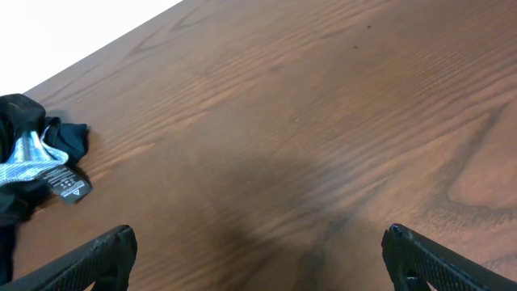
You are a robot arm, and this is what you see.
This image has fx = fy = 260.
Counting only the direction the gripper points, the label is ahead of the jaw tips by 17 centimeters.
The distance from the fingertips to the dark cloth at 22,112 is 38 centimeters.
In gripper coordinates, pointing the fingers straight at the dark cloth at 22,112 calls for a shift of 29 centimeters to the left and 3 centimeters down.
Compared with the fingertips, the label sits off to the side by 21 centimeters to the left.
